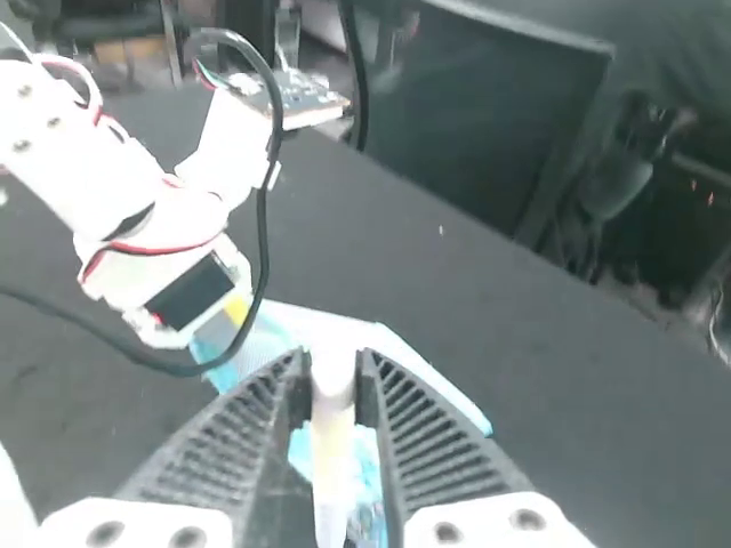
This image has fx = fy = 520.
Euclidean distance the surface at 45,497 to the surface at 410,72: 26.9 in
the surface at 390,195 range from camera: 22.9 in
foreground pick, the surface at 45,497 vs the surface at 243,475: The surface at 243,475
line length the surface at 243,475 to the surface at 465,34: 27.8 in
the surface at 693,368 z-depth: 17.7 in
